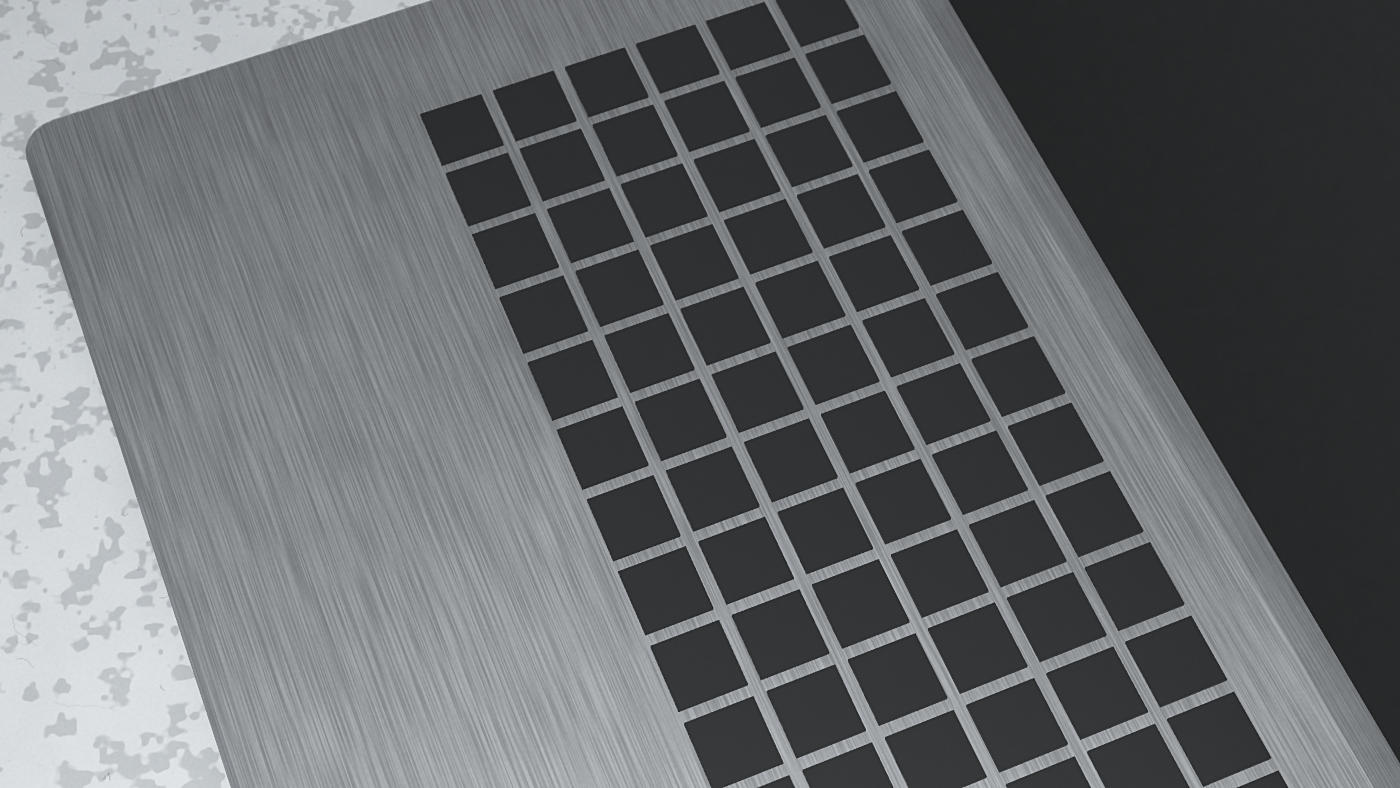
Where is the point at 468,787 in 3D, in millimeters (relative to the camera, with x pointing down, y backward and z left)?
(82, -469, 48)

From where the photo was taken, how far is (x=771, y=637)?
48.5cm

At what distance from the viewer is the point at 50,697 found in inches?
19.35

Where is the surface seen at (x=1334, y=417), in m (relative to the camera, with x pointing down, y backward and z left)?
(0.005, -0.471, -0.133)

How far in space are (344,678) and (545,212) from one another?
0.126 meters

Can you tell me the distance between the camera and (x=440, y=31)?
1.856 ft

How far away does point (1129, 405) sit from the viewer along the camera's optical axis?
1.687ft

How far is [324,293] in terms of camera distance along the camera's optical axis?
528mm

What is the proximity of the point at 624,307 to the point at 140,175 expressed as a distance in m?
0.124

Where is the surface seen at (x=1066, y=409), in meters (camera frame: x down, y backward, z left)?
(0.004, -0.512, -0.083)

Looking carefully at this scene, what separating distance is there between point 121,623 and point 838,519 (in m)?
0.161

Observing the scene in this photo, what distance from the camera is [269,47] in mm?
578

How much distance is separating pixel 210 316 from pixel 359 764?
118mm

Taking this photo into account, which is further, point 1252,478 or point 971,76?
point 971,76

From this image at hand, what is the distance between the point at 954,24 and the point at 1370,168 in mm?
133

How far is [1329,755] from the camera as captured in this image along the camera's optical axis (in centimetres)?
47.3

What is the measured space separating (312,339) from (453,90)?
0.253ft

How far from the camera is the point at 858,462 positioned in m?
0.506

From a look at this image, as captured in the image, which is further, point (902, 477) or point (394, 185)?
point (394, 185)

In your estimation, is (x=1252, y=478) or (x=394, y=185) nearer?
(x=1252, y=478)

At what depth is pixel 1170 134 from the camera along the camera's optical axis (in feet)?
1.649
